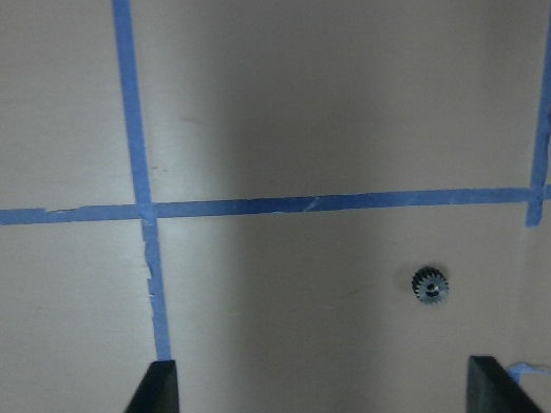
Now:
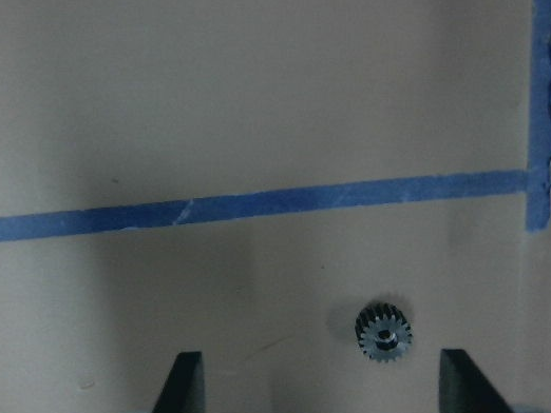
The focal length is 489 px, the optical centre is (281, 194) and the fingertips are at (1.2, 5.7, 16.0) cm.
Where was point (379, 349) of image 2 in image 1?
[427, 296]
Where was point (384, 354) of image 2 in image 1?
[430, 299]
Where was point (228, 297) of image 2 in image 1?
[332, 258]
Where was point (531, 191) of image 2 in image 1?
[530, 201]
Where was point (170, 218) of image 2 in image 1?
[302, 207]
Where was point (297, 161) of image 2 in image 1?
[384, 175]
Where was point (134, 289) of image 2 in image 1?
[273, 251]
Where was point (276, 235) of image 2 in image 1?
[367, 221]
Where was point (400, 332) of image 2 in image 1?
[441, 285]
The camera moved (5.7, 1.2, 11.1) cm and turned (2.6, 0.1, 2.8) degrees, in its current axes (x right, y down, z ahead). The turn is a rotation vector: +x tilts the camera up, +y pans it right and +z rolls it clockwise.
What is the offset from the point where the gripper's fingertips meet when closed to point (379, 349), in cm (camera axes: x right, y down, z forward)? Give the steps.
Match in image 1: (427, 296)
Lens distortion: small
With the camera's turn undone = (427, 296) rotated by (-2.6, -0.1, -2.8) degrees = (433, 312)
Disparity in x = 433 - 379 = 54 px
Pixels from centre = 433 - 281 = 152 px
Depth = (focal length · move right - pixels from centre · move ahead) / disparity = (489 · 5.7 - 152 · 11.1) / 54 = (2787.3 - 1687.2) / 54 = 1100.1 / 54 = 20.4 cm
Right of the camera = (x - centre x) · depth / focal length = (379 - 281) · 20.4 / 489 = 4.1 cm
Down from the camera = (y - centre y) · depth / focal length = (349 - 194) · 20.4 / 489 = 6.5 cm
From the fingertips = (right, down, depth) - fingertips = (4.1, 6.5, 20.4) - (1.2, 5.7, 16.0) = (2.9, 0.8, 4.4) cm
Between the fingers? no
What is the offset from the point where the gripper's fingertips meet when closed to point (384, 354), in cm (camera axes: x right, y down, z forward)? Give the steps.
Match in image 1: (430, 299)
Lens distortion: small
With the camera's turn undone = (430, 299) rotated by (-2.6, -0.1, -2.8) degrees = (436, 315)
Disparity in x = 436 - 384 = 52 px
Pixels from centre = 436 - 281 = 155 px
Depth = (focal length · move right - pixels from centre · move ahead) / disparity = (489 · 5.7 - 155 · 11.1) / 52 = (2787.3 - 1720.5) / 52 = 1066.8 / 52 = 20.5 cm
Right of the camera = (x - centre x) · depth / focal length = (384 - 281) · 20.5 / 489 = 4.3 cm
Down from the camera = (y - centre y) · depth / focal length = (354 - 194) · 20.5 / 489 = 6.7 cm
From the fingertips = (right, down, depth) - fingertips = (4.3, 6.7, 20.5) - (1.2, 5.7, 16.0) = (3.1, 1.0, 4.5) cm
Between the fingers? no
